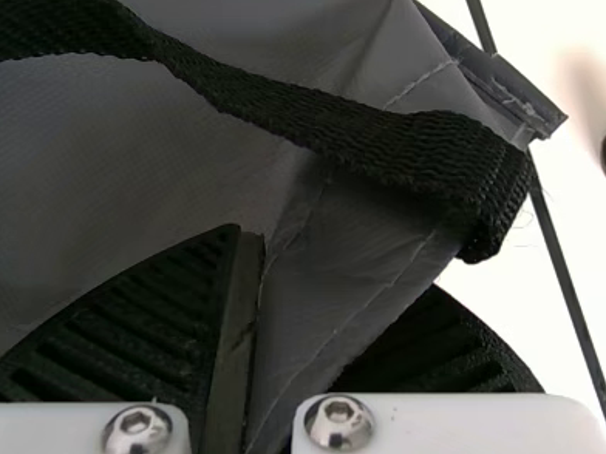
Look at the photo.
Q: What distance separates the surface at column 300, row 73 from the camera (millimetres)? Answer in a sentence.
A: From where the picture was taken, the surface at column 300, row 73 is about 325 millimetres away.
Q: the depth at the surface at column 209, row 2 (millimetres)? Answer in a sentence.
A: The depth of the surface at column 209, row 2 is 314 millimetres.
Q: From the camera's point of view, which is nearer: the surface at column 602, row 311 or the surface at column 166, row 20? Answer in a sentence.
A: Between the surface at column 602, row 311 and the surface at column 166, row 20, the one closer to the camera is the surface at column 166, row 20.
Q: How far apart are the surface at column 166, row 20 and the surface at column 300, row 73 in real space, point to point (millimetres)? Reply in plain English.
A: Straight-line distance, the surface at column 166, row 20 to the surface at column 300, row 73: 75 millimetres.
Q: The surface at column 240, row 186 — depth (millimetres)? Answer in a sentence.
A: Relative to the camera, the surface at column 240, row 186 sits at a depth of 300 millimetres.
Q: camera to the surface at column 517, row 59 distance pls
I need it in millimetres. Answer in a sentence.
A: From where the picture was taken, the surface at column 517, row 59 is about 524 millimetres away.
